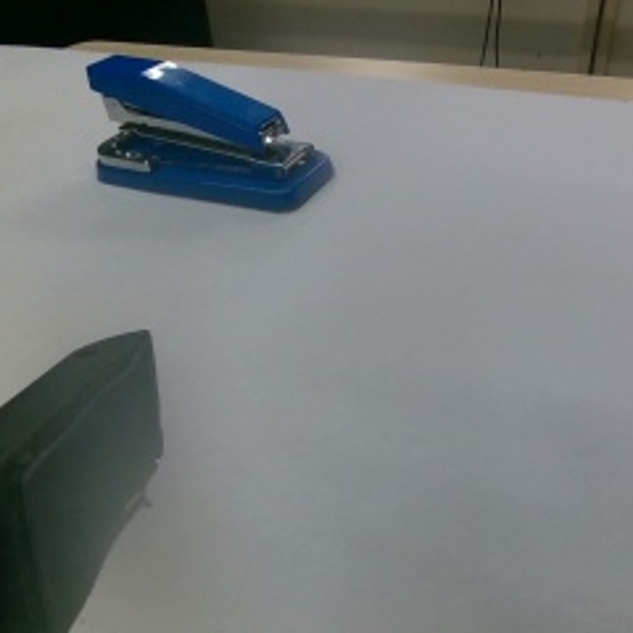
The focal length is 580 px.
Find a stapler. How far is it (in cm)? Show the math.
Pixel: (201, 149)
Edges: (197, 196), (215, 84)
Apparent span = sqrt((215 - 197)^2 + (196 - 84)^2) = 113 px
Actual span: about 5.7 cm
Distance from the camera = focal length * actual span / apparent span = 580 * 5.7 / 113 = 29.3 cm
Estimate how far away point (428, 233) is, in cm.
25.5
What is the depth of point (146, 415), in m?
0.087
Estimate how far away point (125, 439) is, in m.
0.080
